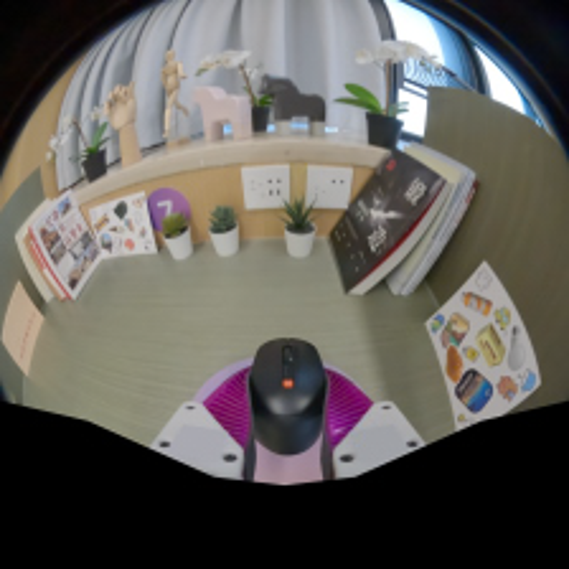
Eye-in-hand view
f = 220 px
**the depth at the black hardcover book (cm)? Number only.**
30.8

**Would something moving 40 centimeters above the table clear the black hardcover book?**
Yes

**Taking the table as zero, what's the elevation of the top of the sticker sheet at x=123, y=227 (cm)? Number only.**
13.8

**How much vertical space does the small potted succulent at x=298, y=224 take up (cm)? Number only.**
9.9

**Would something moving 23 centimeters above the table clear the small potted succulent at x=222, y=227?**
Yes

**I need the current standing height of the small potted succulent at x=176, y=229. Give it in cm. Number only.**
9.3

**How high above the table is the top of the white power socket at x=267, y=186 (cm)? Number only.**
15.9

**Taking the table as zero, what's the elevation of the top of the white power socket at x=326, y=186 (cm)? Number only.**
15.9

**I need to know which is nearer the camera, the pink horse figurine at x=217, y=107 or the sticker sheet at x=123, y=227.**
pink horse figurine

